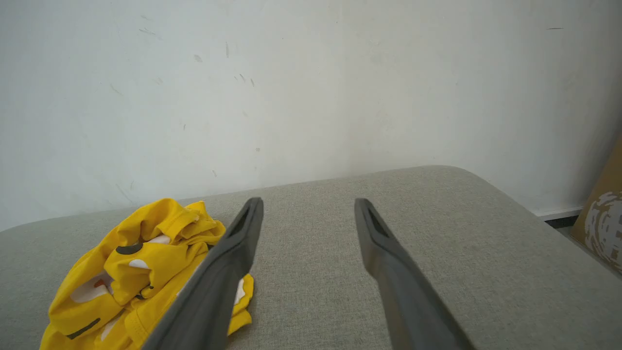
**What distance separates the spot at pixel (x=77, y=245) from the camera, in meters?**
0.381

**Which one's further back, the spot at pixel (x=492, y=245) or the spot at pixel (x=475, y=126)?**
spot at pixel (x=475, y=126)

**Of the spot at pixel (x=249, y=28) and the spot at pixel (x=383, y=203), which one is farther from the camera?**
spot at pixel (x=249, y=28)

